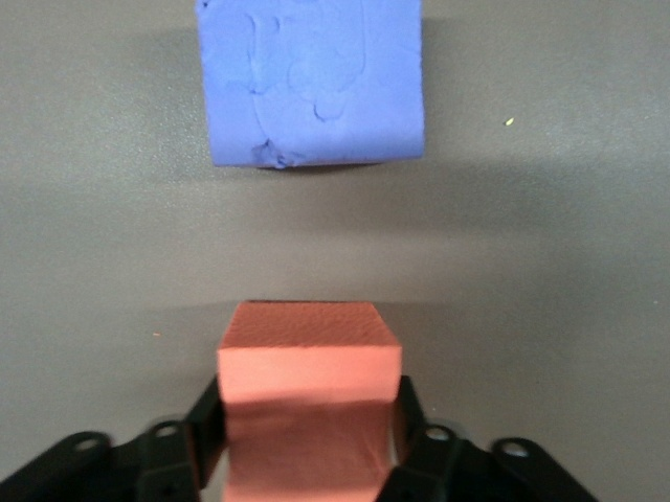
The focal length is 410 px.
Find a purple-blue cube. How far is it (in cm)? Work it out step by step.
Location: (315, 78)
Edge pixels: (203, 85), (422, 79)
Size in pixels = √((422 − 203)² + (85 − 79)²) = 219 px
Real size ≈ 6.1 cm
Distance from the camera = focal length × real size ÷ size in pixels = 410 × 6.1 ÷ 219 = 11.4 cm
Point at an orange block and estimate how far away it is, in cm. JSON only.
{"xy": [309, 361], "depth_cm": 13.6}
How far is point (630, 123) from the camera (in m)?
0.171
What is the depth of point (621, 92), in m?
0.169
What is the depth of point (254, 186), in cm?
17.5
